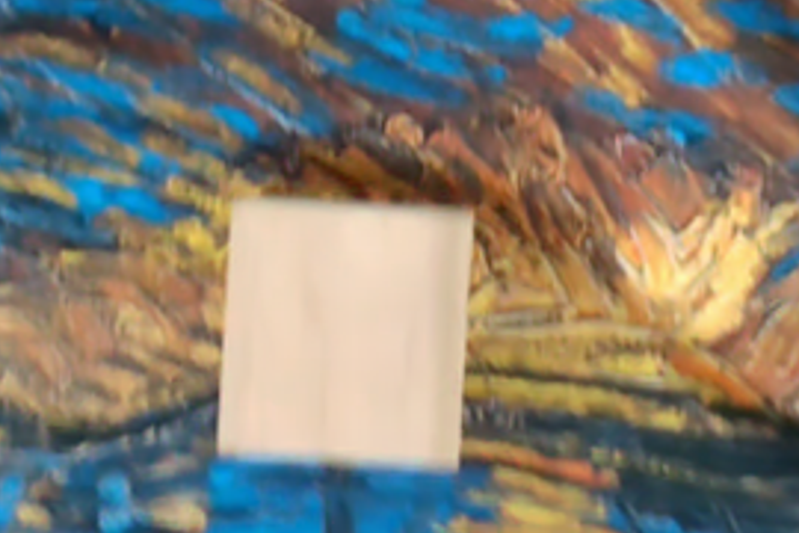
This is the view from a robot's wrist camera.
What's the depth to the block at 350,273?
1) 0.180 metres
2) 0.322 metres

2

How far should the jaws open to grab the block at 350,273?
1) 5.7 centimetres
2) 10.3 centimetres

1

